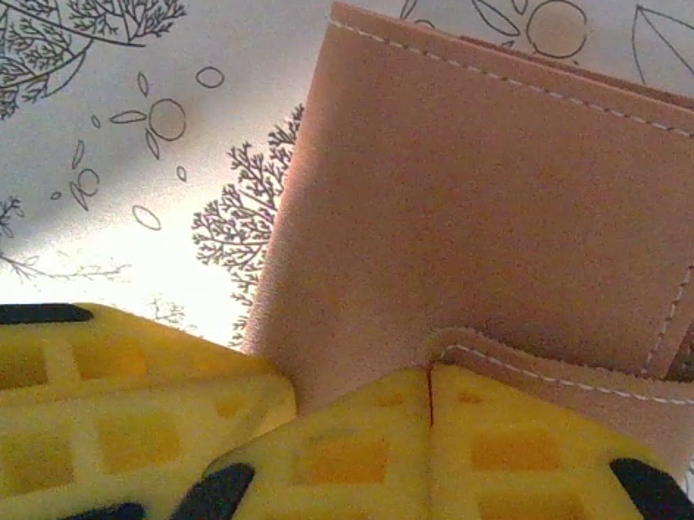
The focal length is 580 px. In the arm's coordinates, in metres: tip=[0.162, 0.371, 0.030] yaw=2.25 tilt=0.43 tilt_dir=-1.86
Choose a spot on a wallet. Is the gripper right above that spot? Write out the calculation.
Wallet: at (522, 226)
Where the gripper would land: (455, 352)
Gap right in the picture ≈ 0.015 m
Gap up in the picture ≈ 0.028 m
Picture right, in the arm's axes = (cos(yaw), sin(yaw)) = (cos(2.25), sin(2.25)) = (-0.628, 0.778)
Picture up, in the arm's axes = (-sin(yaw), cos(yaw)) = (-0.778, -0.628)
Move = gap right × picture right + gap up × picture up = 0.015 × (-0.628, 0.778) + 0.028 × (-0.778, -0.628) = (-0.031, -0.006) m
Goal = tip + move = (0.162, 0.371) + (-0.031, -0.006) = (0.131, 0.365) m
Distance to move = √((-0.031)² + (-0.006)²) = 0.032 m
Lined up (within 0.02 m)? 0.032 ≥ 0.02, so no
